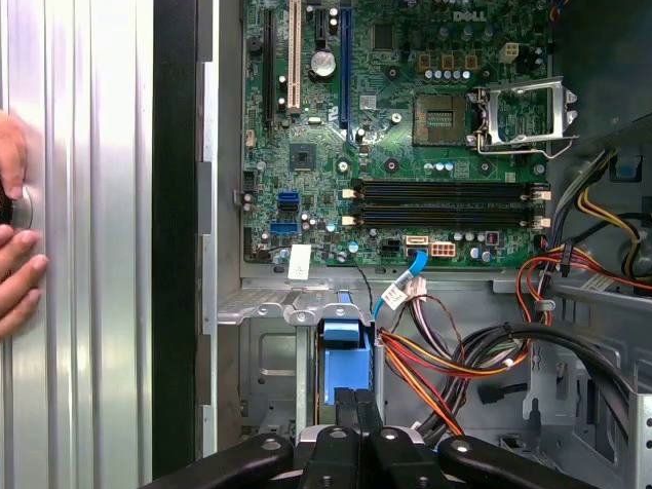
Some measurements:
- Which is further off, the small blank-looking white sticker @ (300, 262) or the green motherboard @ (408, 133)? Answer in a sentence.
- Of the small blank-looking white sticker @ (300, 262) and the green motherboard @ (408, 133), the camera is farther from the green motherboard.
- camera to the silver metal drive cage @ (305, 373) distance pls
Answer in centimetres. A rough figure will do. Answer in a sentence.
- From the lens, the silver metal drive cage @ (305, 373) is about 19 centimeters away.
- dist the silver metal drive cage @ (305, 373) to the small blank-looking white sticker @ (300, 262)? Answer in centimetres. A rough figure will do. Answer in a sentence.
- A straight line from the silver metal drive cage @ (305, 373) to the small blank-looking white sticker @ (300, 262) would be 9 centimeters long.
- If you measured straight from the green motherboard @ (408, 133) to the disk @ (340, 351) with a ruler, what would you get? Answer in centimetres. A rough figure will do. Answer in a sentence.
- The distance separating the green motherboard @ (408, 133) and the disk @ (340, 351) is roughly 21 centimeters.
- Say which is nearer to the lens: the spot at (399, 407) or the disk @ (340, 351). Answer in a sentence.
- When the spot at (399, 407) and the disk @ (340, 351) are compared by distance to the camera, the closer is the disk @ (340, 351).
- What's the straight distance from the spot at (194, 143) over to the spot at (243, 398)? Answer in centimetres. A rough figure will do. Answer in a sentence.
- A straight line from the spot at (194, 143) to the spot at (243, 398) would be 24 centimeters long.
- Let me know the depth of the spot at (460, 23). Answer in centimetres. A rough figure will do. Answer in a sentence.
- The depth at the spot at (460, 23) is 33 centimeters.
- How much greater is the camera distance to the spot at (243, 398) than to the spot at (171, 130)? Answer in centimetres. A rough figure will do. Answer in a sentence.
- The difference in camera distance, the spot at (243, 398) minus the spot at (171, 130), is 17 centimeters.
